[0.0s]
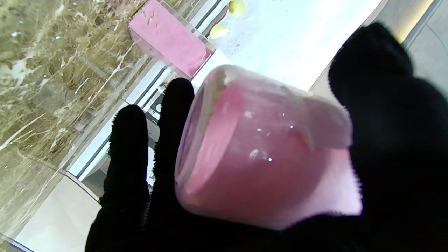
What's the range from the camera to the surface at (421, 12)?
503 millimeters

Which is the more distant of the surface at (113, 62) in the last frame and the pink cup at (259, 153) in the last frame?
the surface at (113, 62) in the last frame

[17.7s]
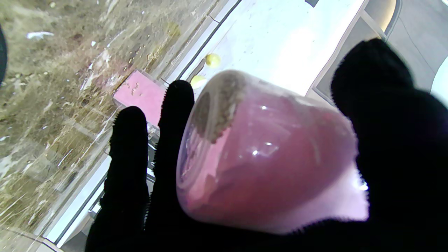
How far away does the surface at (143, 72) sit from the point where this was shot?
270 millimeters

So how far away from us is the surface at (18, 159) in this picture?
159 millimeters

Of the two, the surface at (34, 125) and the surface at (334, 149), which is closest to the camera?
the surface at (334, 149)

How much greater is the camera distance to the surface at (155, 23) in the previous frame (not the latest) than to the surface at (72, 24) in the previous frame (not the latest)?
81 millimeters

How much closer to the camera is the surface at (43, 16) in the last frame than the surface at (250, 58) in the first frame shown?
390 millimeters

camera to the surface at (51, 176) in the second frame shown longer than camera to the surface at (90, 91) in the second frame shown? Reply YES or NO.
YES

